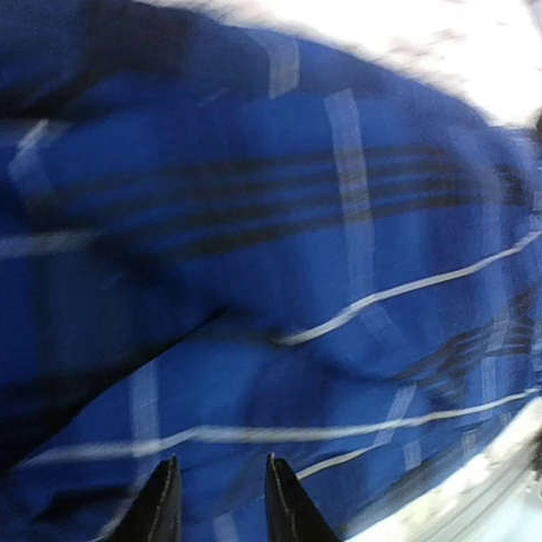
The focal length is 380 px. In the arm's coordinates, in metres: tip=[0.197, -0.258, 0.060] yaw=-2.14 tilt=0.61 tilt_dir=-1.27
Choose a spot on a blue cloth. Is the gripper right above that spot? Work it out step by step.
Blue cloth: pixel (156, 234)
Where the gripper would land: (179, 431)
Error right in the image ≈ -0.006 m
Error up in the image ≈ 0.069 m
Image right, in the arm's axes = (cos(yaw), sin(yaw)) = (cos(-2.14), sin(-2.14)) = (-0.539, -0.842)
Image up, in the arm's axes = (-sin(yaw), cos(yaw)) = (0.842, -0.539)
Move = error right × image right + error up × image up = -0.006 × (-0.539, -0.842) + 0.069 × (0.842, -0.539) = (0.061, -0.032) m
New position = tip + move = (0.197, -0.258) + (0.061, -0.032) = (0.258, -0.290) m
Distance to move = √(0.061² + (-0.032)²) = 0.069 m
Lined up (within 0.02 m)? 0.069 ≥ 0.02, so no
